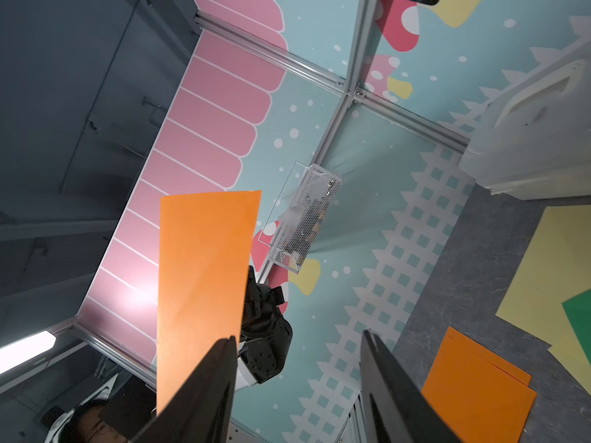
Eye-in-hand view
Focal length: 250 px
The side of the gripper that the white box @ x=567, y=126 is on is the right.
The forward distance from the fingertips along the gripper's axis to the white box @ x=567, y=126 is 230 millimeters.
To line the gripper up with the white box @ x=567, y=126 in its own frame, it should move 305 millimeters to the right and 45 millimeters up.
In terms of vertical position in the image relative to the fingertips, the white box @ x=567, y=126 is further up.
